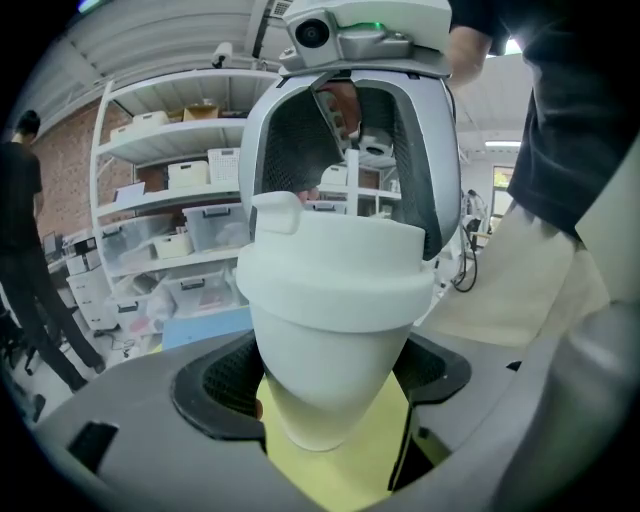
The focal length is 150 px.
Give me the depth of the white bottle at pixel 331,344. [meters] Close to 0.064 m.
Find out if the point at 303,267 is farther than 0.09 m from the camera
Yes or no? No.
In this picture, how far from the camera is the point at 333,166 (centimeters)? Roughly 108.5 cm from the viewpoint.
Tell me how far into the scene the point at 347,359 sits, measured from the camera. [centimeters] The camera is 6.7 cm from the point at 347,359.
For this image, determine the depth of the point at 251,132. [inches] That's 2.8 in.
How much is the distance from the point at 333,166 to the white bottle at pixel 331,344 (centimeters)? ~125.9 cm
